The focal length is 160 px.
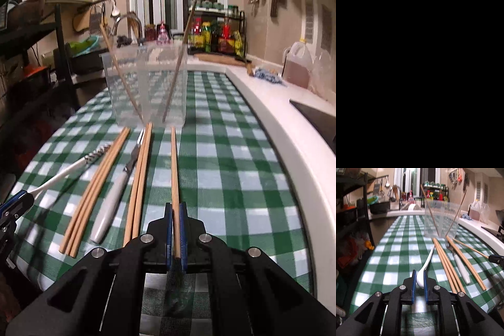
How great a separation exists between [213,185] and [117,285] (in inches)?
6.54

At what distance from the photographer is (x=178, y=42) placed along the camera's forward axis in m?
0.872

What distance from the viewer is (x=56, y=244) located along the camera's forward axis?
0.140 m

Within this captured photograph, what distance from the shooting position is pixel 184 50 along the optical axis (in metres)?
0.189

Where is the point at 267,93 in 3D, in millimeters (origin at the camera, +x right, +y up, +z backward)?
(245, 188, -305)

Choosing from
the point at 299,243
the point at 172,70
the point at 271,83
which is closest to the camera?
the point at 299,243

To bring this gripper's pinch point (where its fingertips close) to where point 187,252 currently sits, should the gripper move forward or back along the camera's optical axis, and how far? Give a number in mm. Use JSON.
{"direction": "back", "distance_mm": 57}

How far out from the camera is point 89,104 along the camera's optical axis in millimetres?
424

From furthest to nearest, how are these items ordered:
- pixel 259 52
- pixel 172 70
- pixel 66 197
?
pixel 259 52 → pixel 172 70 → pixel 66 197

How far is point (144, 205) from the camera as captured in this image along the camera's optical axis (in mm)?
179

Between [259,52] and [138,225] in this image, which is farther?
[259,52]

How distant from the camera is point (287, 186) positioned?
0.586 feet

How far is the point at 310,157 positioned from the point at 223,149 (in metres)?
0.136

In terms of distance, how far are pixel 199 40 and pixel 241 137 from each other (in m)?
0.934

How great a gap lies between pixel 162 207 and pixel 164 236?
0.093 metres

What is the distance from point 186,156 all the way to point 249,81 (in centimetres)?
36.2

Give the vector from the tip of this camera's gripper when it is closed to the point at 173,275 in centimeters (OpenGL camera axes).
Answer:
(-0.3, -6.2, 0.6)

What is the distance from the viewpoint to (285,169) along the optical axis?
0.200 meters

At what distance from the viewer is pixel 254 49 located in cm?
64.3

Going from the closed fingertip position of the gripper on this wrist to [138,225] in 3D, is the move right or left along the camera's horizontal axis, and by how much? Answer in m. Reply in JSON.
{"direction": "left", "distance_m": 0.038}

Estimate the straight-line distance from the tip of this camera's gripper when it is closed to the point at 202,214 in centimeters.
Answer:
5.0

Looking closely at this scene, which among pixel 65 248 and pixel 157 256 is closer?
pixel 157 256

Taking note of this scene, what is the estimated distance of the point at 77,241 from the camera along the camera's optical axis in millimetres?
142

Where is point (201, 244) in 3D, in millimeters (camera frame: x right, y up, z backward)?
(17, -40, -74)

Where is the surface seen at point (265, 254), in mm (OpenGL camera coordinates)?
(48, -43, -60)

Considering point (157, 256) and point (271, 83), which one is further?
point (271, 83)
